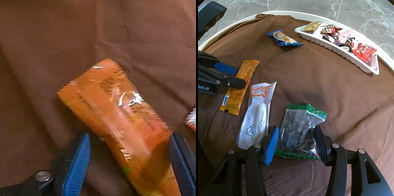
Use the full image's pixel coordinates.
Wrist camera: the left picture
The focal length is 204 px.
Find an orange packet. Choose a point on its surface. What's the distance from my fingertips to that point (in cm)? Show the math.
Where the fingertips would meet: at (128, 139), depth: about 13.1 cm
Orange packet: at (131, 135), depth: about 11.6 cm
Forward = object depth - fingertip depth = 11.6 - 13.1 = -1.5 cm
Right of the fingertips: about 0.2 cm
Down from the fingertips: about -0.7 cm
Distance = sqrt(forward^2 + right^2 + down^2) = sqrt((-1.5)^2 + 0.2^2 + (-0.7)^2) = 1.7 cm
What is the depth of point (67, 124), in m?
0.12
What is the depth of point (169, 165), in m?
0.12
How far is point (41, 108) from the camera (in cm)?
12.5
